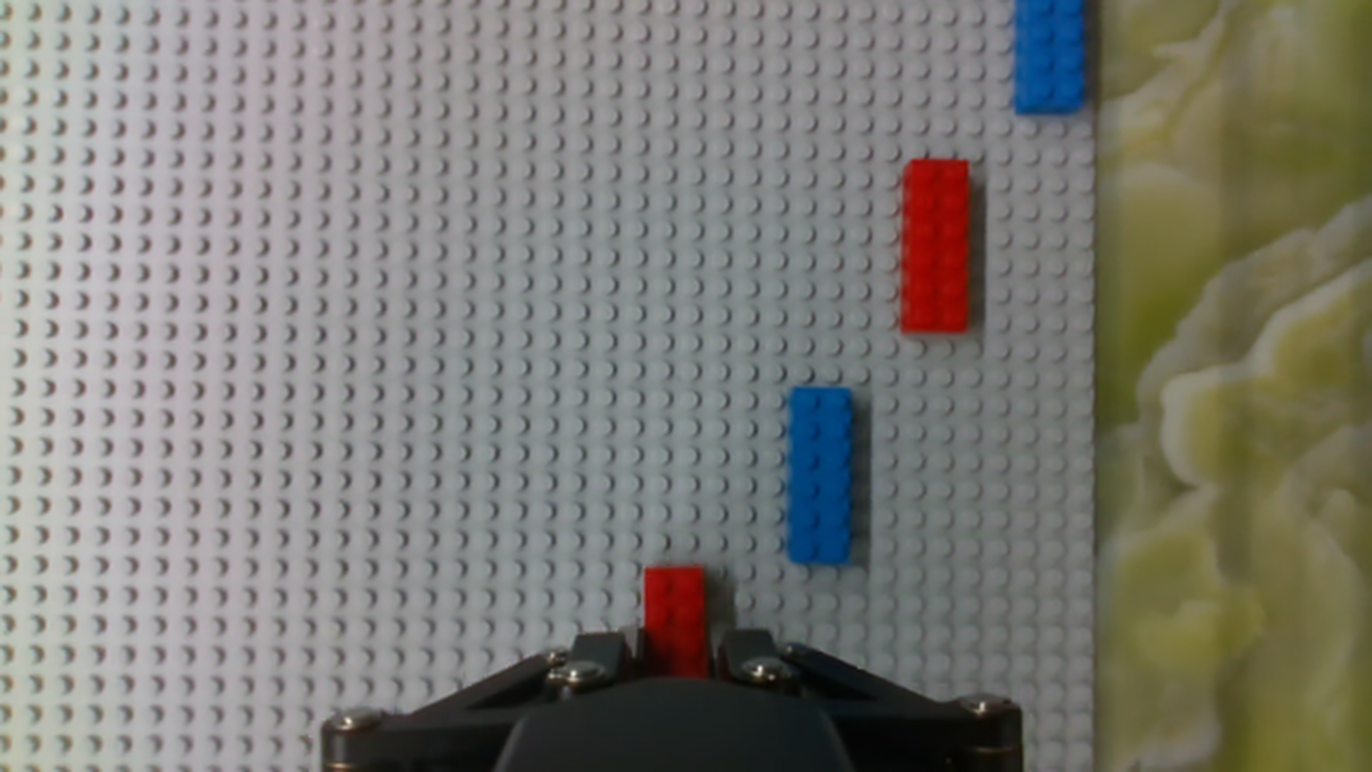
If the blue brick seen at (817, 472) stays put, which way does the grey studded baseplate go to reach it, right or left? -> Right.
If the grey studded baseplate stays put, which way does the small red brick seen at (676, 605) go to reach it, right or left? -> Left.
Picture-wise, is the blue brick seen at (817, 472) up or down from the small red brick seen at (676, 605)? -> Up.
Looking at the picture, is the grey studded baseplate down or up from the blue brick seen at (817, 472)? Just say which. -> Up.
